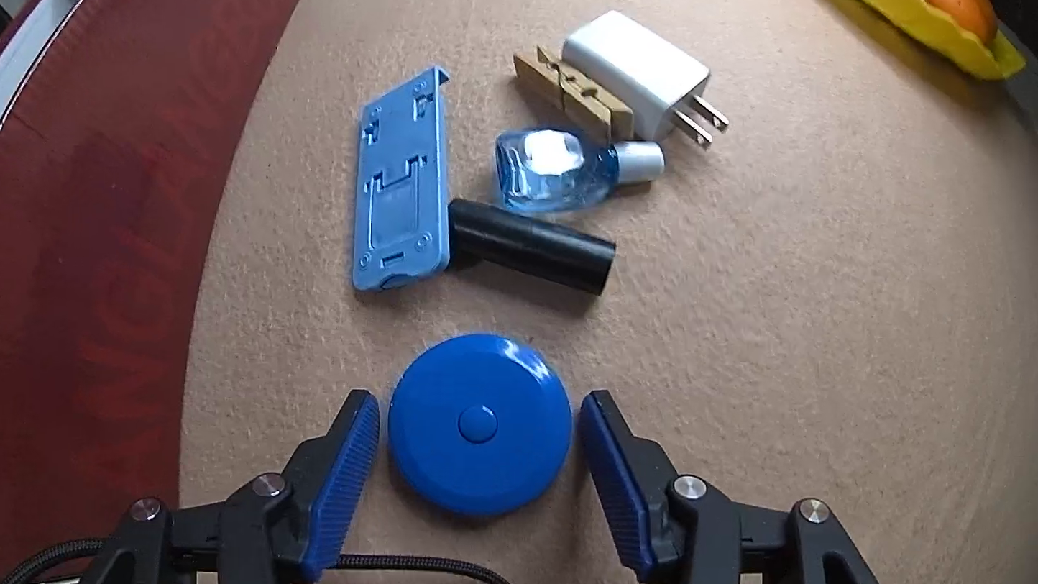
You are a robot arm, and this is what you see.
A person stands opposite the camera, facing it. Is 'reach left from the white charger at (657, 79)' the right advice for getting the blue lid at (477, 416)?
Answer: no
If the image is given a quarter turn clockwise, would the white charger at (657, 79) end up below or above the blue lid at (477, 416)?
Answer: below
